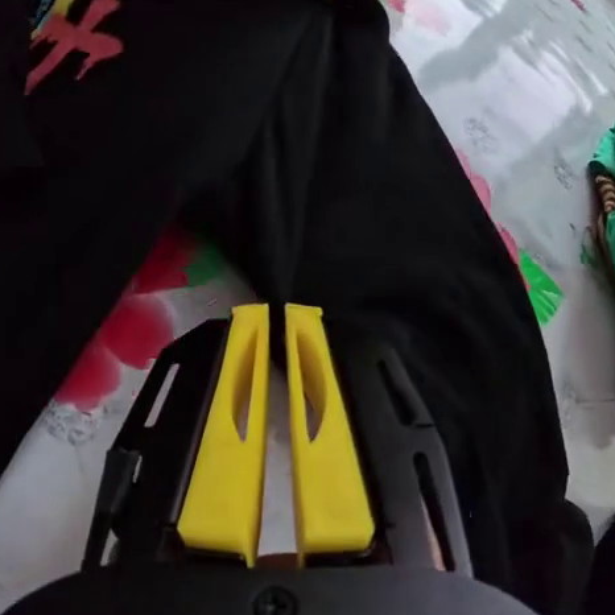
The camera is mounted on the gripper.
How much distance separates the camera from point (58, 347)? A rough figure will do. 0.16 m
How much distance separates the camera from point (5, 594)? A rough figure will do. 0.13 m
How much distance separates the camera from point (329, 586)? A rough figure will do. 0.05 m
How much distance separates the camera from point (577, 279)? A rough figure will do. 0.31 m
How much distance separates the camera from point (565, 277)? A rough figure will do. 0.31 m
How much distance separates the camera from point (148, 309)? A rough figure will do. 0.19 m
